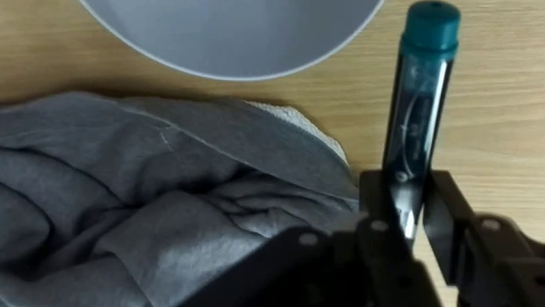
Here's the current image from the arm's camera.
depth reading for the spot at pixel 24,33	13.5 inches
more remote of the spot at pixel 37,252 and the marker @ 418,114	the spot at pixel 37,252
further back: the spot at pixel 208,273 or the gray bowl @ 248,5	the spot at pixel 208,273
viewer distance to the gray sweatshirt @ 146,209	15.0 inches
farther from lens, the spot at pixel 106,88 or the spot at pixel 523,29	the spot at pixel 106,88
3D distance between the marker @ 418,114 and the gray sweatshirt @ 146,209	11.1 inches
